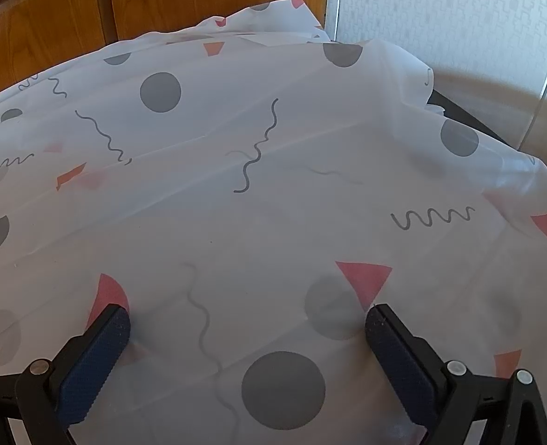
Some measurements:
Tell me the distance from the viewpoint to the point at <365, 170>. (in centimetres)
about 17.3 cm

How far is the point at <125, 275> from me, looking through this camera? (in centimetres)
about 11.7 cm

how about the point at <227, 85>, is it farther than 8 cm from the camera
yes

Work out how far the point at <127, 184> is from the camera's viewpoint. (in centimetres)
about 15.5 cm

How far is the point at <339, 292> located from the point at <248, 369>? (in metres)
about 0.051 m

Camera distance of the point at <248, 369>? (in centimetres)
about 9.6 cm

